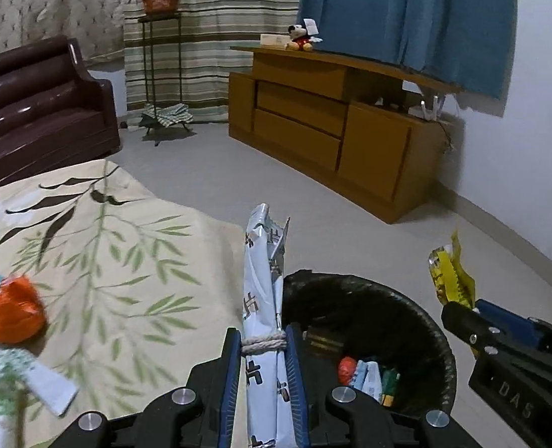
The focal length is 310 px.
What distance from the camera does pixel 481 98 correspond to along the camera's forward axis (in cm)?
125.7

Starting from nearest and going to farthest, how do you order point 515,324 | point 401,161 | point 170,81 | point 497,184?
point 515,324, point 401,161, point 497,184, point 170,81

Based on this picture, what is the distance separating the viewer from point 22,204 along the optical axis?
0.314 meters

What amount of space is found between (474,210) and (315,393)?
1.787 m

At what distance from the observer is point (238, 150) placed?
1.979 metres

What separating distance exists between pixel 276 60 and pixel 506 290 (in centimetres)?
159.7

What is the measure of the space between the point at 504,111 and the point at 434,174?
0.547 metres

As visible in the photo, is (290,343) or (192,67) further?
(192,67)

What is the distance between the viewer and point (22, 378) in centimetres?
12.3

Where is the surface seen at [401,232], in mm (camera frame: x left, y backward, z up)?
(-580, -1345, -27)

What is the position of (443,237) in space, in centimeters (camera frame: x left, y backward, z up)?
(-81.6, -135.0, -4.4)

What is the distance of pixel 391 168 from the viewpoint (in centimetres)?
125.7

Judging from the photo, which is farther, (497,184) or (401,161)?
(497,184)

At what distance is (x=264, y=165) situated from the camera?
1.790 m

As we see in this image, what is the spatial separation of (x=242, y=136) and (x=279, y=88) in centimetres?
53.6

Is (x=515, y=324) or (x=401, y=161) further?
(x=401, y=161)

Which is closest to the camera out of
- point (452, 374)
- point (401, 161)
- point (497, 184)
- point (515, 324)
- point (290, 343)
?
point (290, 343)

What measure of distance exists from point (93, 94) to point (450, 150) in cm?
218.3

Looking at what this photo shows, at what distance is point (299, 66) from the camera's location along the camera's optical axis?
4.593ft

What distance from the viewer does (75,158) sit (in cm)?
163.9

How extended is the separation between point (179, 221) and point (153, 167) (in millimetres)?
1631

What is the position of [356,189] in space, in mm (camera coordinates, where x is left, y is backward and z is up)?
(-389, -1470, 175)

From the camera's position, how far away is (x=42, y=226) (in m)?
0.257
